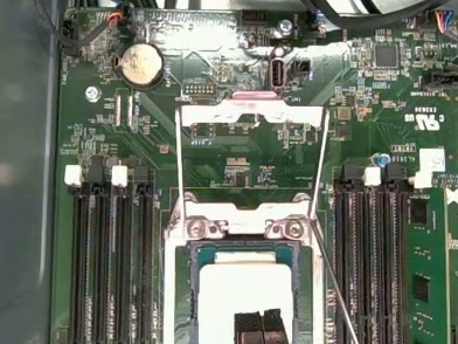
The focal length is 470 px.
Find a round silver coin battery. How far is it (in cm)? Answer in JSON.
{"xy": [140, 64], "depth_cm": 22.3}
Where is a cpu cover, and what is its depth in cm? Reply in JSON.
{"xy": [254, 105], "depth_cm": 22.5}
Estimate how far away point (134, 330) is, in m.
0.215
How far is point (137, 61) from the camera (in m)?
0.223
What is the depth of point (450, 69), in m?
0.235
